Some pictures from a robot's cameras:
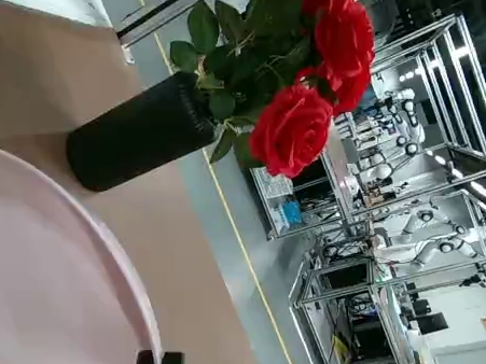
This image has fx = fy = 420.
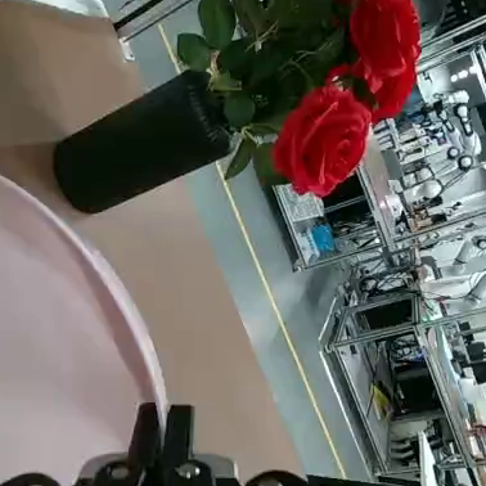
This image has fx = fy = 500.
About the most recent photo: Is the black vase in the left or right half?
left

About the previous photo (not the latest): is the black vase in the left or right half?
left

